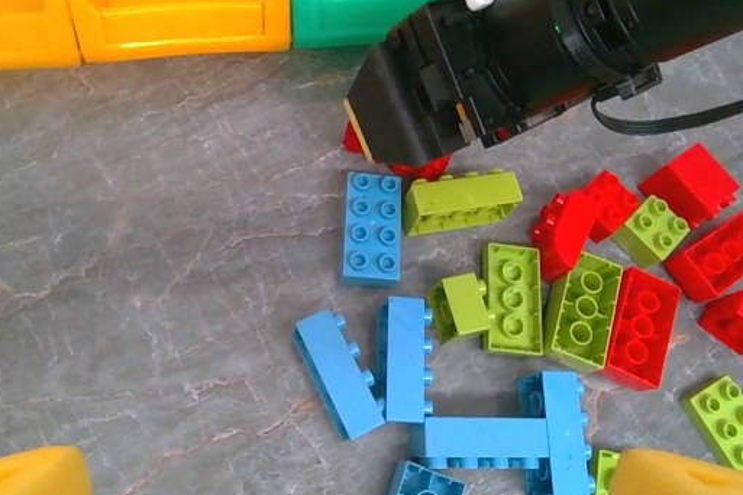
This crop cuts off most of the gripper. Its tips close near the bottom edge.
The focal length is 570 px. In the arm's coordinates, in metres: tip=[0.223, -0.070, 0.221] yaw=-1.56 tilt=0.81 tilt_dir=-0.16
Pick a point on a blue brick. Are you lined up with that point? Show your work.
Blue brick: pixel (343, 385)
Where the gripper would land if lowered straight down: (282, 469)
Error right in the picture ≈ 0.027 m
Error up in the picture ≈ 0.040 m
Picture right, in the arm's axes = (cos(yaw), sin(yaw)) = (cos(-1.56), sin(-1.56)) = (0.011, -1.000)
Picture up, in the arm's axes = (-sin(yaw), cos(yaw)) = (1.000, 0.011)
Move = error right × picture right + error up × picture up = 0.027 × (0.011, -1.000) + 0.040 × (1.000, 0.011) = (0.040, -0.027) m
Target = tip + move = (0.223, -0.070) + (0.040, -0.027) = (0.263, -0.097) m
Distance to move = √(0.040² + (-0.027)²) = 0.048 m
Lined up (within 0.02 m)? 0.048 ≥ 0.02, so no
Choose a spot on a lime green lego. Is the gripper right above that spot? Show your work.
Lime green lego: pixel (736, 436)
Where the gripper would land if lowered straight down: (282, 469)
Error right in the picture ≈ 0.254 m
Error up in the picture ≈ 0.015 m
Picture right, in the arm's axes = (cos(yaw), sin(yaw)) = (cos(-1.56), sin(-1.56)) = (0.011, -1.000)
Picture up, in the arm's axes = (-sin(yaw), cos(yaw)) = (1.000, 0.011)
Move = error right × picture right + error up × picture up = 0.254 × (0.011, -1.000) + 0.015 × (1.000, 0.011) = (0.018, -0.254) m
Target = tip + move = (0.223, -0.070) + (0.018, -0.254) = (0.241, -0.324) m
Distance to move = √(0.018² + (-0.254)²) = 0.255 m
Lined up (within 0.02 m)? 0.255 ≥ 0.02, so no
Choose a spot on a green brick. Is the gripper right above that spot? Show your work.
Green brick: pixel (582, 297)
Where the gripper would land if lowered straight down: (282, 469)
Error right in the picture ≈ 0.166 m
Error up in the picture ≈ 0.091 m
Picture right, in the arm's axes = (cos(yaw), sin(yaw)) = (cos(-1.56), sin(-1.56)) = (0.011, -1.000)
Picture up, in the arm's axes = (-sin(yaw), cos(yaw)) = (1.000, 0.011)
Move = error right × picture right + error up × picture up = 0.166 × (0.011, -1.000) + 0.091 × (1.000, 0.011) = (0.093, -0.165) m
Target = tip + move = (0.223, -0.070) + (0.093, -0.165) = (0.316, -0.235) m
Distance to move = √(0.093² + (-0.165)²) = 0.189 m
Lined up (within 0.02 m)? 0.189 ≥ 0.02, so no
